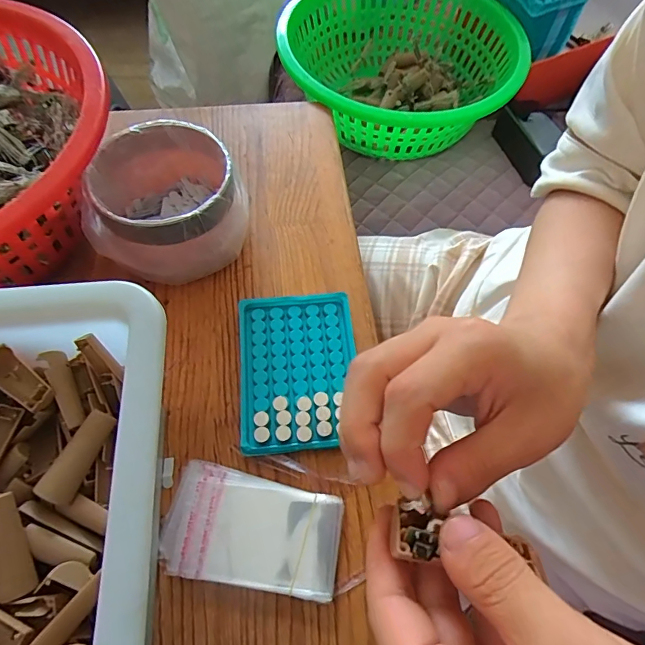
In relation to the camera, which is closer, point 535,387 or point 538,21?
point 535,387

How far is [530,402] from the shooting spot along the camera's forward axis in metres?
0.162

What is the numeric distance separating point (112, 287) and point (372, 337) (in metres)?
0.212

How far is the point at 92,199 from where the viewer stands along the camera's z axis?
0.326m

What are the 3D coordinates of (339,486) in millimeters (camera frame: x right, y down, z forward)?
(13, 119, 312)

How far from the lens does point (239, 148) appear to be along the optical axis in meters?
0.478

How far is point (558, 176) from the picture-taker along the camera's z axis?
0.297 meters

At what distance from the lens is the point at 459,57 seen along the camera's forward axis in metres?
0.665

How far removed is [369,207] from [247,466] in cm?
38.9

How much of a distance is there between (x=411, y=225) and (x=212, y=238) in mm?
296

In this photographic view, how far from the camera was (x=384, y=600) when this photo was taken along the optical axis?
136 millimetres

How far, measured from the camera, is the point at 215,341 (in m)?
0.367

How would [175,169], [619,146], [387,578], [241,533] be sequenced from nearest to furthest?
[387,578] → [619,146] → [241,533] → [175,169]

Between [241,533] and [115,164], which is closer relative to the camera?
[241,533]

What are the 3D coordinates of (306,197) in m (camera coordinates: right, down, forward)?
(-0.017, -0.131, 0.447)

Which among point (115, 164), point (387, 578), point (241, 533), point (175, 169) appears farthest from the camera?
point (175, 169)

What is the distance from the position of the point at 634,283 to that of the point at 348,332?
0.676 feet

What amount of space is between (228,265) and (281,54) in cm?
31.2

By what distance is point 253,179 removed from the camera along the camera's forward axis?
459 millimetres

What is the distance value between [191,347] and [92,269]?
0.126 m

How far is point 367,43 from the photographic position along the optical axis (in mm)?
689

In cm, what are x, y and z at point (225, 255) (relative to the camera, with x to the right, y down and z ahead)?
(-8.7, -6.1, 38.7)

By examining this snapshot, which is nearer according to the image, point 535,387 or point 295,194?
point 535,387
